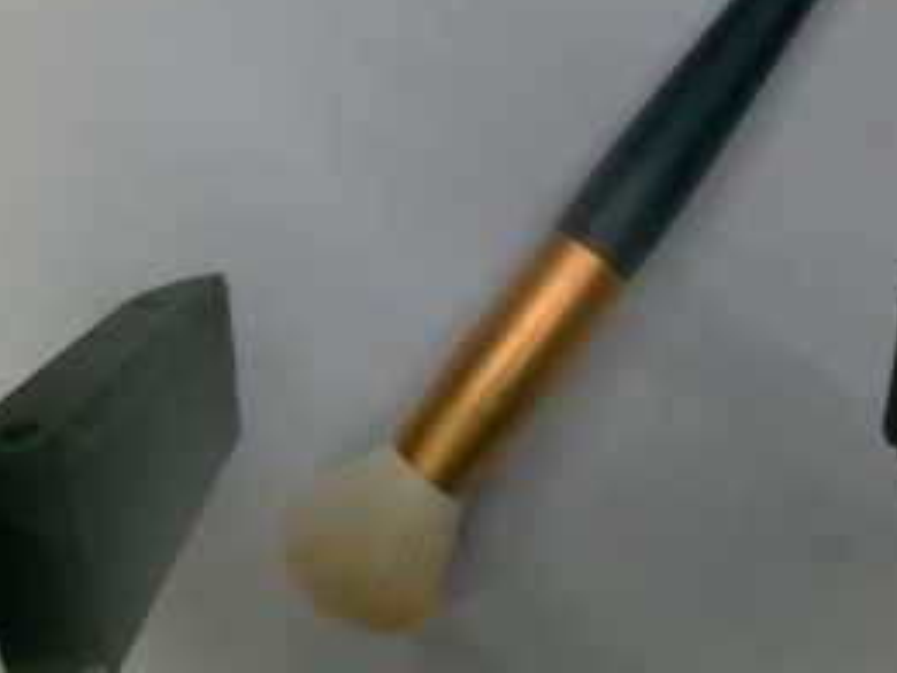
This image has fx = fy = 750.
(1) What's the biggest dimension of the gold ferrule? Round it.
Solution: 5 cm.
